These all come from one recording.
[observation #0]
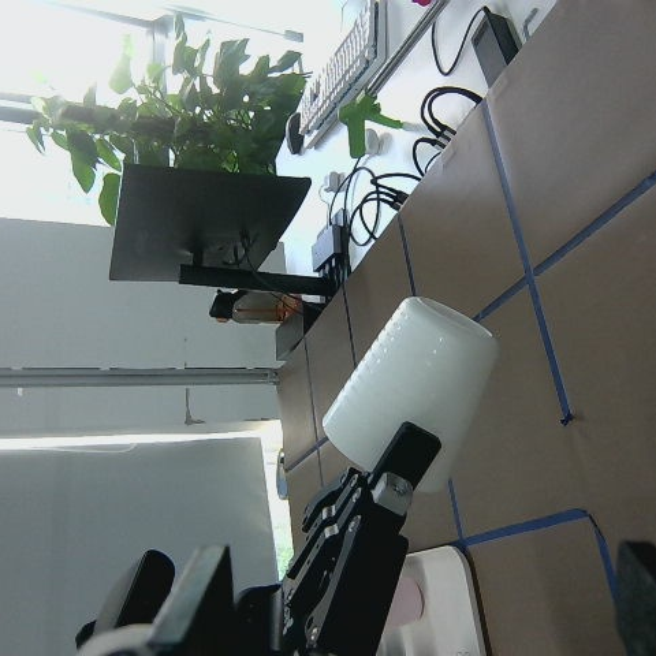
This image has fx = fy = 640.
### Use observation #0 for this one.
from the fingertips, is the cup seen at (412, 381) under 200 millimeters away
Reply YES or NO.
YES

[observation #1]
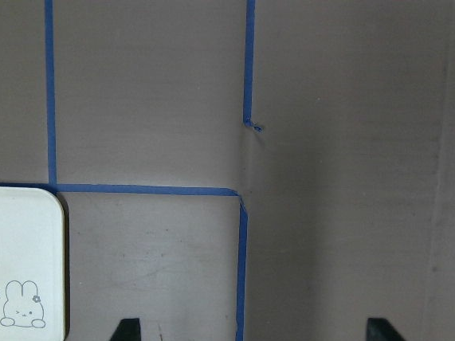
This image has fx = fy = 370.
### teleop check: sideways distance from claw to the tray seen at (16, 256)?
Left: 287 millimeters

